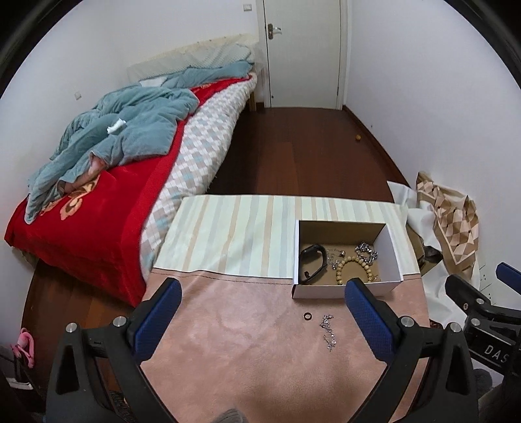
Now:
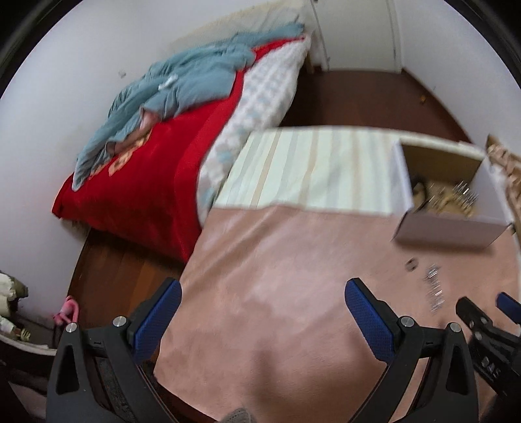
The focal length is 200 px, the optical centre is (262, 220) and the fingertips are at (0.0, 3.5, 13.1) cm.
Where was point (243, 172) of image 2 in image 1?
[176, 237]
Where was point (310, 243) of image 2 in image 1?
[228, 301]
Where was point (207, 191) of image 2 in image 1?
[148, 254]
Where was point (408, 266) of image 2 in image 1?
[305, 317]
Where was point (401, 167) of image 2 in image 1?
[296, 244]
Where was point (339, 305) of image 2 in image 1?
[251, 347]
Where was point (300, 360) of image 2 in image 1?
[228, 384]
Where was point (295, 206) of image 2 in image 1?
[216, 273]
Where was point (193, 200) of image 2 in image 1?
[138, 262]
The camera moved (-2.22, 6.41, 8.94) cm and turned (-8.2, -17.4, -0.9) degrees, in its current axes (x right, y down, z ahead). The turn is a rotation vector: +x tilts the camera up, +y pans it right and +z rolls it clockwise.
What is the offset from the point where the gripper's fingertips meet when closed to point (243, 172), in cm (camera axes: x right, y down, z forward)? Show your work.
Match in image 1: (176, 237)
Lens distortion: too large to triangulate
Estimated depth: about 36.7 cm
Right of the camera: about -3.5 cm
Down from the camera: about -9.1 cm
From the fingertips = (right, down, depth) - fingertips = (-3.5, -9.1, 36.7) - (0.0, 3.5, 13.1) = (-3.5, -12.6, 23.6) cm
Would closing now pinch that exact spot? no
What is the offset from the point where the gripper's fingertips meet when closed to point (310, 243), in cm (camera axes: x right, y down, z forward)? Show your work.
Match in image 1: (228, 301)
Lens distortion: too large to triangulate
Estimated depth: about 25.4 cm
Right of the camera: about 6.3 cm
Down from the camera: about 3.0 cm
From the fingertips = (right, down, depth) - fingertips = (6.3, 3.0, 25.4) - (0.0, 3.5, 13.1) = (6.3, -0.5, 12.3) cm
Would closing now pinch that exact spot? no
